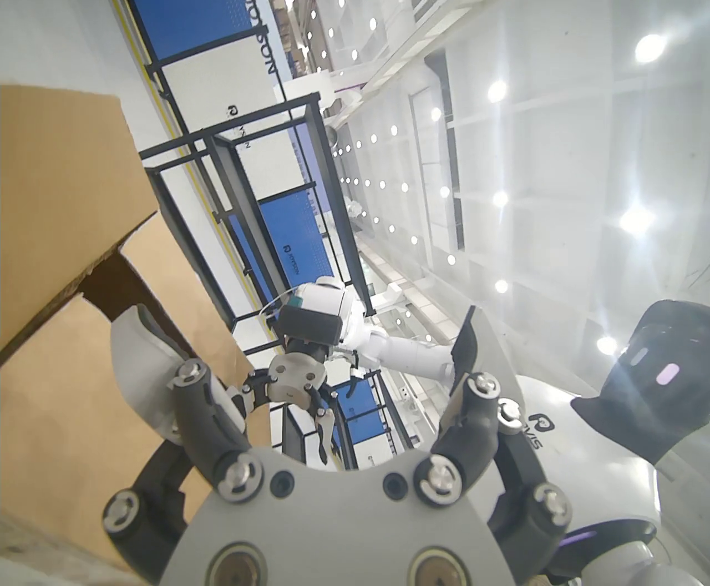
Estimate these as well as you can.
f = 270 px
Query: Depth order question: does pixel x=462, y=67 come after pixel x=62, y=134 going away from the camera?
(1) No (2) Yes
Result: 2
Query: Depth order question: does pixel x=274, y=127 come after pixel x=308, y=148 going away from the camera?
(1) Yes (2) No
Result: 2
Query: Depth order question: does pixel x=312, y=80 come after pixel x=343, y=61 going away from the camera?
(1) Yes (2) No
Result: 2
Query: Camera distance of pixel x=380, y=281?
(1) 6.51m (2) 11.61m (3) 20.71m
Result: 1
